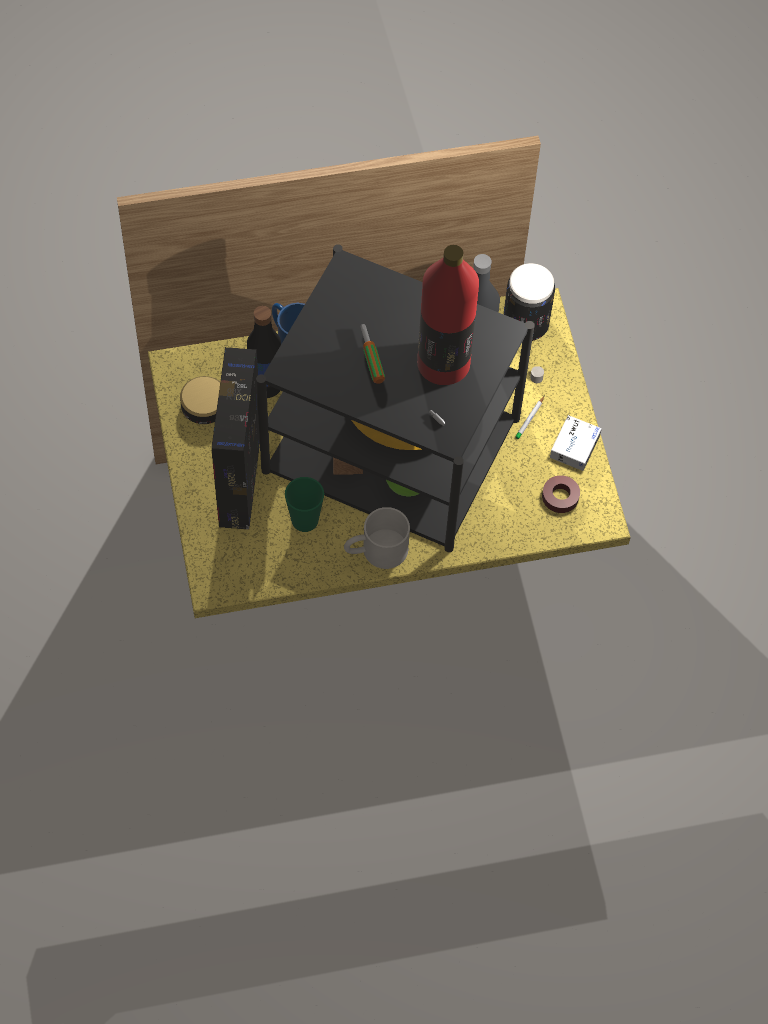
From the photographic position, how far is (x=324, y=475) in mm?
3712

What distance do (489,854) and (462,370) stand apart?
1.23m

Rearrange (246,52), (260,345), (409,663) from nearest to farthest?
(260,345), (409,663), (246,52)

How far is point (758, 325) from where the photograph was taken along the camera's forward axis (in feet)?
16.01

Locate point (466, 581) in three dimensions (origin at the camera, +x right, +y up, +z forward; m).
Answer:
(0.178, -0.150, 4.545)

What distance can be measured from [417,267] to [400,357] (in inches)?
29.56

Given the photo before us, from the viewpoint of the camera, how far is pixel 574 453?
3.73 meters

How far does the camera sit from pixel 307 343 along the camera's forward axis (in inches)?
137.47

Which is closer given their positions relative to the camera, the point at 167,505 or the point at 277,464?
the point at 277,464

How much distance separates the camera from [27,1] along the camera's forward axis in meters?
5.29

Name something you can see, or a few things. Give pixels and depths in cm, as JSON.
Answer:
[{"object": "box", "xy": [575, 443], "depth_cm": 373.6}]

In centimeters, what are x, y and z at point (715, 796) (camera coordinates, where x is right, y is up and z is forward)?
(68.1, -58.5, 432.4)

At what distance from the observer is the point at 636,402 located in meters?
4.77

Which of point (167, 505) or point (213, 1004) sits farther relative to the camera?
point (167, 505)

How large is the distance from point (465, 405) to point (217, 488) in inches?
17.63

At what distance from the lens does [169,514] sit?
15.113 feet

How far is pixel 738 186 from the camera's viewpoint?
5070 millimetres

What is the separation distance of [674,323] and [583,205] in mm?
388
